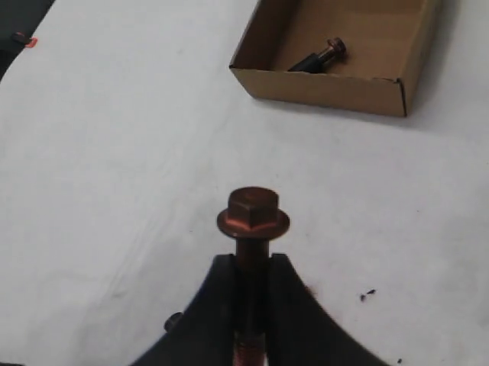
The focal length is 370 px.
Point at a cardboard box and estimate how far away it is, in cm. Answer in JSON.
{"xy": [321, 91], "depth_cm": 31.5}
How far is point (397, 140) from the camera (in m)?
0.300
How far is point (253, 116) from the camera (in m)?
0.367
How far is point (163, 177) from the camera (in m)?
0.379
